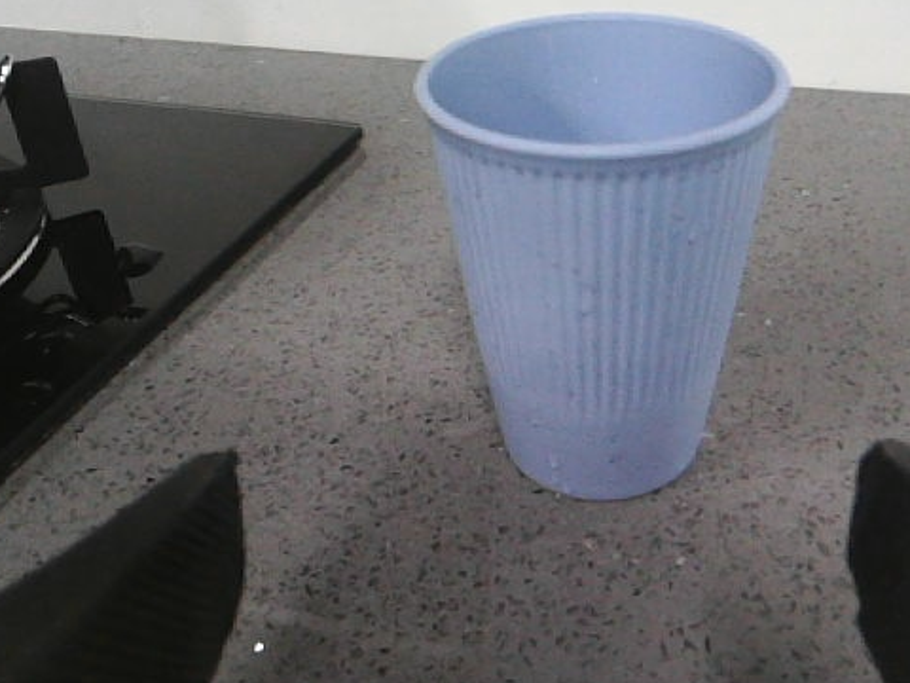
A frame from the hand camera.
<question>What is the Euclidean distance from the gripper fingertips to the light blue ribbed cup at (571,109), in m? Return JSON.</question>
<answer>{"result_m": 0.130}</answer>
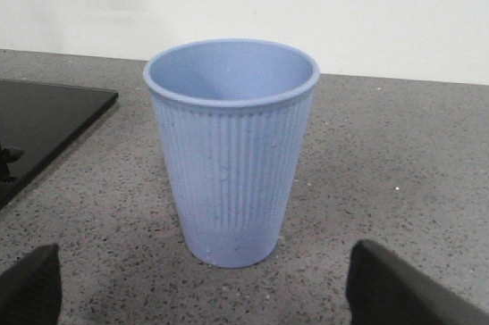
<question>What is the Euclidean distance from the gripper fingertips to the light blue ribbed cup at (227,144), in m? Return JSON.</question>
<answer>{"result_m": 0.069}</answer>
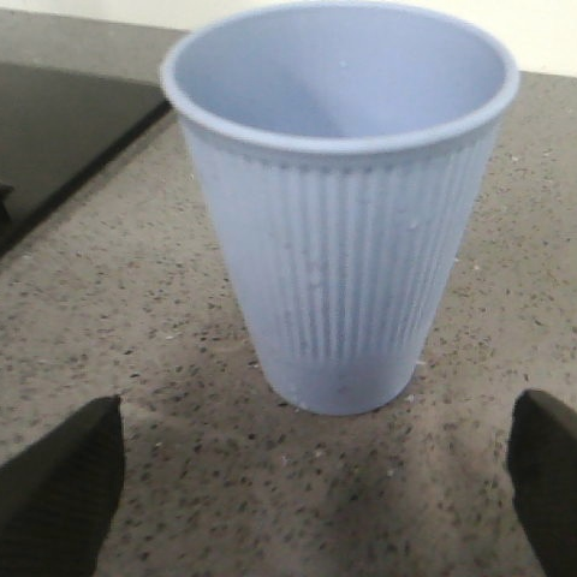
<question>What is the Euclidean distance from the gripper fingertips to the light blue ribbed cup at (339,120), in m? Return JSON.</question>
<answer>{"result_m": 0.089}</answer>
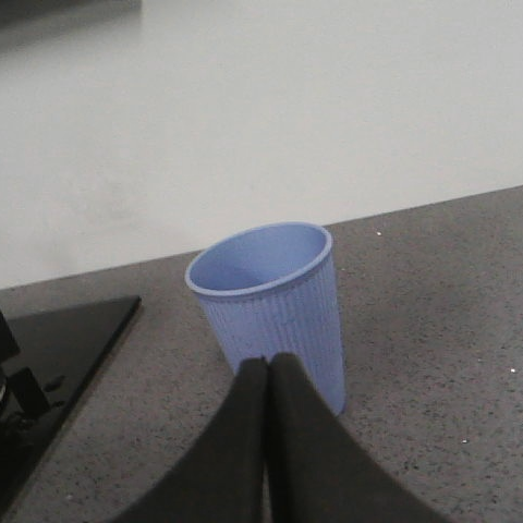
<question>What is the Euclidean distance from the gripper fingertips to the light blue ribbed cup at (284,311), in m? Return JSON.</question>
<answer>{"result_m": 0.143}</answer>
